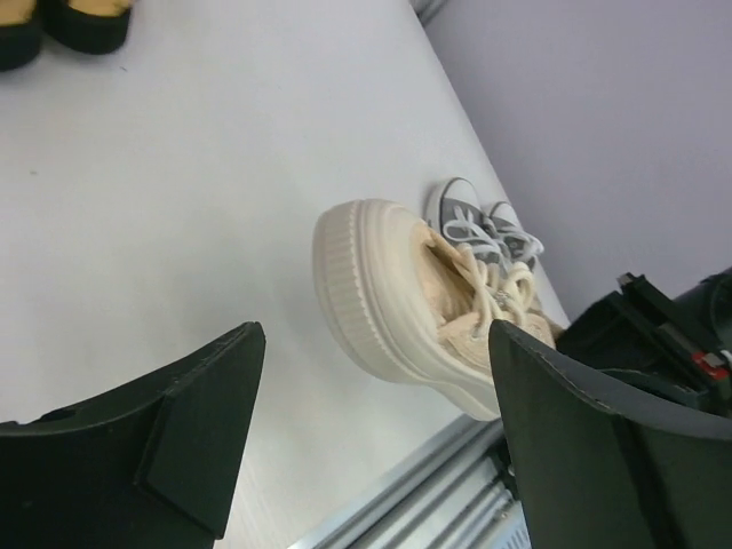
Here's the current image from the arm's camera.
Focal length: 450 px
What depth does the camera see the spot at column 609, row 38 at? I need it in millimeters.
It's 708mm away.

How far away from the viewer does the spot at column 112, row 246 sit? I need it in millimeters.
Looks like 353mm.

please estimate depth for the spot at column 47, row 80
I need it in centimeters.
About 36.9cm.

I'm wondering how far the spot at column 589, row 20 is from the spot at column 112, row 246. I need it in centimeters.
That's roughly 77.8cm.

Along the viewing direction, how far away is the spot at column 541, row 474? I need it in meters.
Approximately 0.101m.

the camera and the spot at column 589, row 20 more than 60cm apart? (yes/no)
Yes.

